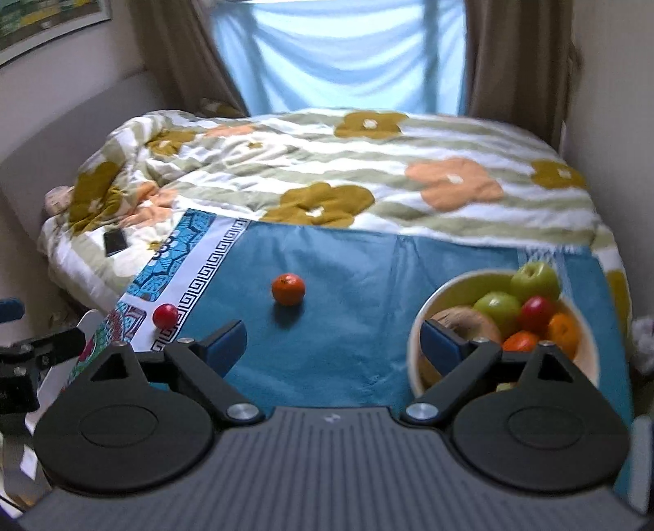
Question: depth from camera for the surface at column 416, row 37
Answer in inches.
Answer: about 45.5 in

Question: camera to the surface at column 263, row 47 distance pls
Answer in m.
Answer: about 1.330 m

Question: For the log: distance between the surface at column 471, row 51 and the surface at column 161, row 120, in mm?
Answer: about 1450 mm

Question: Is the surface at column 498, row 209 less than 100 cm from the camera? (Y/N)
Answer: Y

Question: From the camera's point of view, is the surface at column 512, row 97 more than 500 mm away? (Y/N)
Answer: Y

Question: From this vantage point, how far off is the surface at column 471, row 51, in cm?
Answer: about 104.8 cm

